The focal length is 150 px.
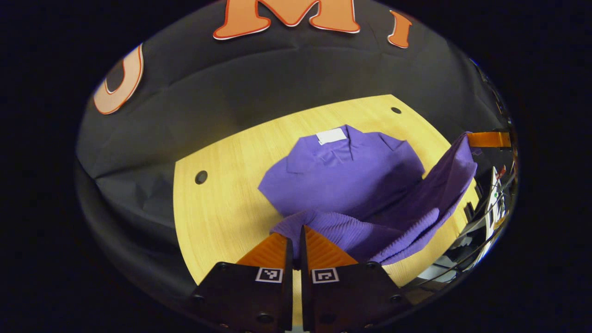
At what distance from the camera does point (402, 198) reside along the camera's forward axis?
13.16 inches

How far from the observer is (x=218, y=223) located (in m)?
0.374

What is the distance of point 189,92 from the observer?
0.261 m

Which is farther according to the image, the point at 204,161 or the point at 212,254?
the point at 204,161

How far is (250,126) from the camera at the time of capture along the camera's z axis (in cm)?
52.3

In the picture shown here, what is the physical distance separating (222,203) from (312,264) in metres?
0.406

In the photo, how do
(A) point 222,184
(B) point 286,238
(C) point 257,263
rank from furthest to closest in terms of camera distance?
(A) point 222,184
(B) point 286,238
(C) point 257,263

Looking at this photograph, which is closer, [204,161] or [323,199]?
[323,199]

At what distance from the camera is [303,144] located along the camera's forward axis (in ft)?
1.576

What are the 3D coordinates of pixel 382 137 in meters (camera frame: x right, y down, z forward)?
(0.321, -0.137, 0.468)

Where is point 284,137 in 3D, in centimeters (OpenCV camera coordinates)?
(-3.7, -12.9, 50.4)

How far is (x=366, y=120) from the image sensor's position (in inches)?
20.51

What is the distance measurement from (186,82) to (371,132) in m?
0.617

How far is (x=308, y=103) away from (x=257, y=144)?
0.873 feet

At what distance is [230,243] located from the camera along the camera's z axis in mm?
339

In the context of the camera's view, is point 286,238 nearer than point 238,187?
Yes

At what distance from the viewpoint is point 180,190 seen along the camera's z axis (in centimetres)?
44.2

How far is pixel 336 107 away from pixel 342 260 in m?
0.620

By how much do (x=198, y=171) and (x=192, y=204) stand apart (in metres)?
0.144

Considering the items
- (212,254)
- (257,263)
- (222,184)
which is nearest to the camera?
(257,263)

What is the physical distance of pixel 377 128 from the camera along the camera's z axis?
1.631 feet

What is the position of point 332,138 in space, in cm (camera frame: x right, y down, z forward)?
(12.7, -12.0, 48.7)

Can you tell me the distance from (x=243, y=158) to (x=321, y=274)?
0.472 m
